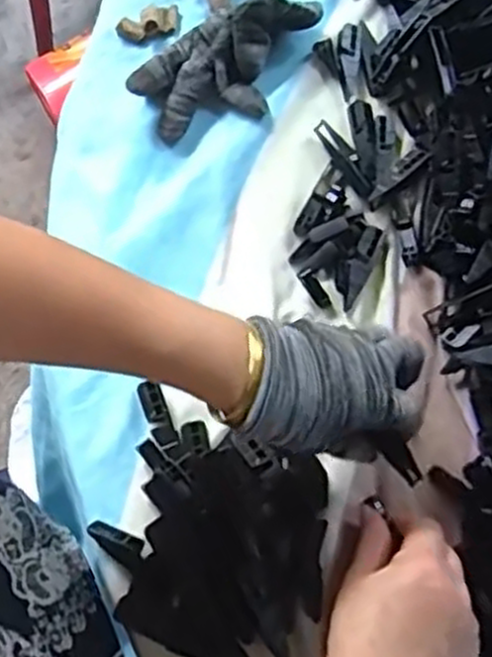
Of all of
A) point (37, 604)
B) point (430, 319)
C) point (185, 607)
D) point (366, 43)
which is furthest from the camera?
point (366, 43)

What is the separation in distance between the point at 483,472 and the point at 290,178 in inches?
9.49

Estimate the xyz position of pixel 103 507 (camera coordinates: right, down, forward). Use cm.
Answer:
(-9.3, 11.4, 52.3)

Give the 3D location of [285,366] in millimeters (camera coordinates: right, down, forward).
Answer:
(21, 19, 427)

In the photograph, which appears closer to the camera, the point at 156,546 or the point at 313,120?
the point at 156,546

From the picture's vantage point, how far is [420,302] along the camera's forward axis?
1.860ft

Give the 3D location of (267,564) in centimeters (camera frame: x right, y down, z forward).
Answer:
(1.2, 14.0, 50.5)

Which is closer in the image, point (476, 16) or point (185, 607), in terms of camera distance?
point (185, 607)

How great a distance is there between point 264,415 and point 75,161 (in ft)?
0.935

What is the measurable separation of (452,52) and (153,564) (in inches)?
16.67

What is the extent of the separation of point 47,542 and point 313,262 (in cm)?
25.6

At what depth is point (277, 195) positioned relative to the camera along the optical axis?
1.910ft

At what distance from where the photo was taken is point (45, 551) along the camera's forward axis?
460mm

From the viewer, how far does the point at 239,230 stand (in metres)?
0.577

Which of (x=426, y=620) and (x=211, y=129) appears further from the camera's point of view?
(x=211, y=129)

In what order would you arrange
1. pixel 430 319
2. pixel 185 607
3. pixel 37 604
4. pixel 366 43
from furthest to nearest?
1. pixel 366 43
2. pixel 430 319
3. pixel 185 607
4. pixel 37 604

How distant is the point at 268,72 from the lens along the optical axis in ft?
2.006

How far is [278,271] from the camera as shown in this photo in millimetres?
570

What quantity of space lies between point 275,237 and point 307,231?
0.079 ft

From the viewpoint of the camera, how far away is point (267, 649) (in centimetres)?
50.2

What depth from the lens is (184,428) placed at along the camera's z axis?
53.1 cm

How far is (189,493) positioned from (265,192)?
225 millimetres

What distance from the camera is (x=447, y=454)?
1.779 feet
